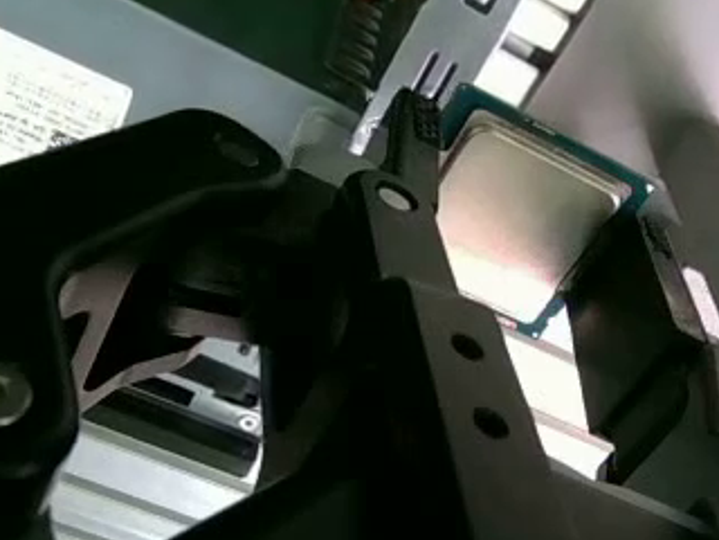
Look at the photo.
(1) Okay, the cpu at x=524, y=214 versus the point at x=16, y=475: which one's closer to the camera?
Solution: point at x=16, y=475
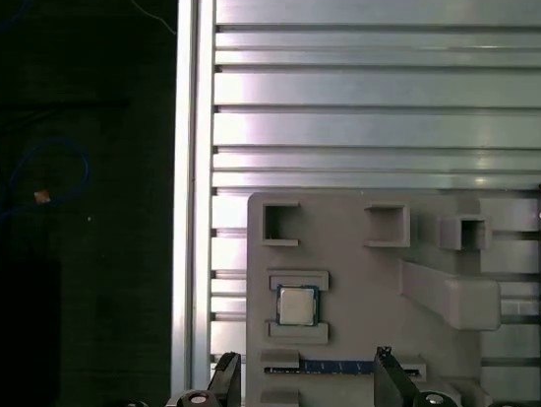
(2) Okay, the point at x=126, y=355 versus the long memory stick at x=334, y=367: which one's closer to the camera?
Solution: long memory stick at x=334, y=367
